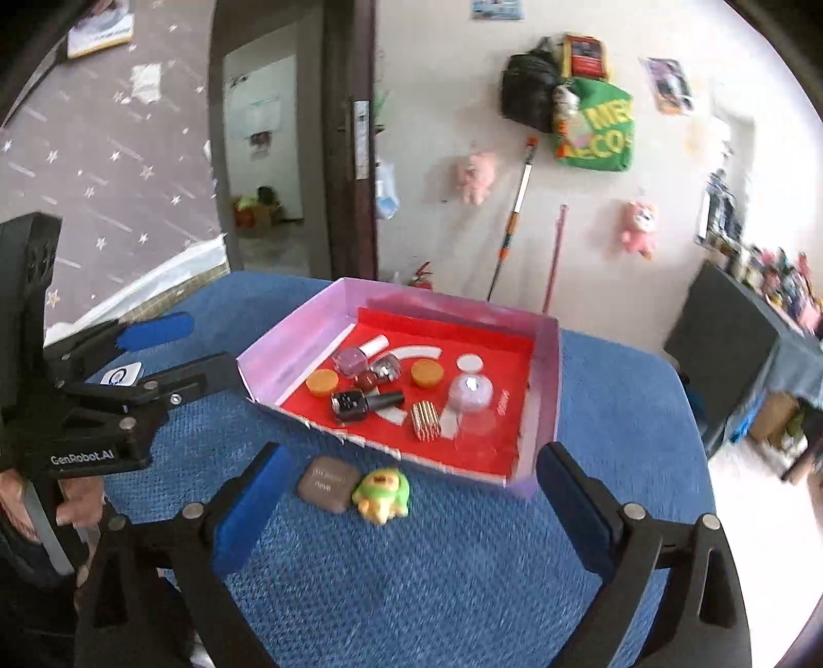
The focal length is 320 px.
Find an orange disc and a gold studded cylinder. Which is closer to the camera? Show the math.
Orange disc: at (321, 384), depth ≈ 35.3 cm
Gold studded cylinder: at (424, 413), depth ≈ 30.9 cm
Compare the depths: 30.9 < 35.3
Closer: gold studded cylinder
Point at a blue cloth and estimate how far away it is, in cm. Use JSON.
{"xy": [481, 578], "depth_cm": 19.7}
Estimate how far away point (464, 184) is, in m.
1.188
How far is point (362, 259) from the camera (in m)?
0.945
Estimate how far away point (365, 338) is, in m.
0.447
